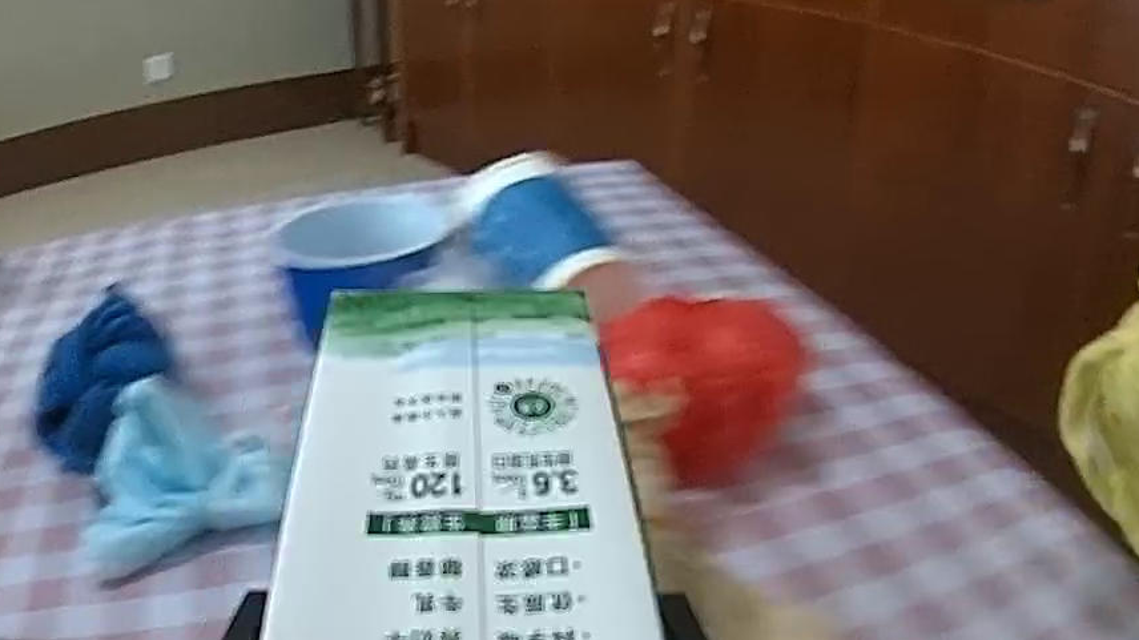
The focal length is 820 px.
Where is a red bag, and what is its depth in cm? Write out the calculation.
Pixel: (731, 359)
Opposite edges: (665, 296), (762, 445)
Size in pixels = sqrt((762 - 665)**2 + (445 - 296)**2) = 178 px
Real size ~ 6.0 cm
Depth = focal length * real size / size in pixels = 820 * 6.0 / 178 = 27.6 cm
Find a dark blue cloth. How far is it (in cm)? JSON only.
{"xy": [109, 347], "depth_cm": 29.7}
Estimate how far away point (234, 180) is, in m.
2.21
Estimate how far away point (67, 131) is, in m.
2.29
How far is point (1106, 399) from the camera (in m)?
0.15
